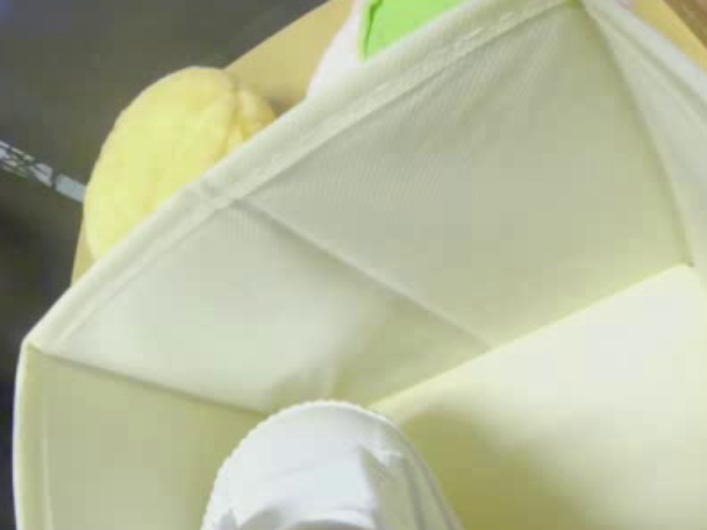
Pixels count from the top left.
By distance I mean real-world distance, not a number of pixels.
Please estimate how far the spot at (x=293, y=82) lies from the spot at (x=265, y=338).

About 31.0 cm

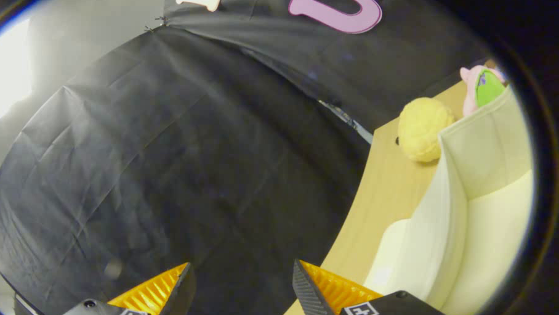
Please estimate how far the spot at (x=172, y=252) lies from the spot at (x=296, y=202).

About 41.9 cm

